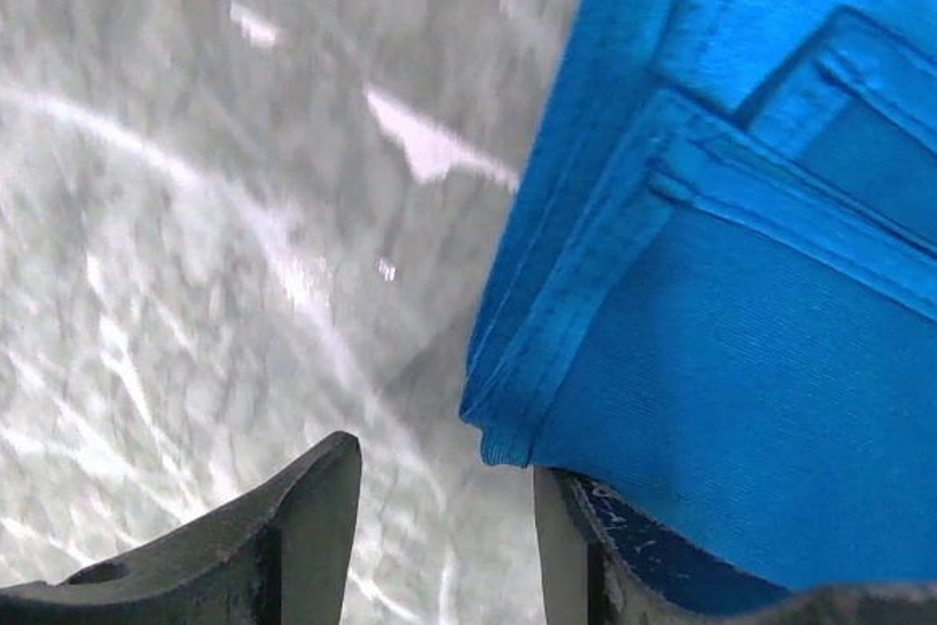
(1) Does the cloth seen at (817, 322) sit on the left-hand side of the gripper in this picture?
A) No
B) Yes
Solution: A) No
(2) How far is it, along the gripper's heading, from the fingertips to the cloth in millimeters?
Solution: 7 millimeters
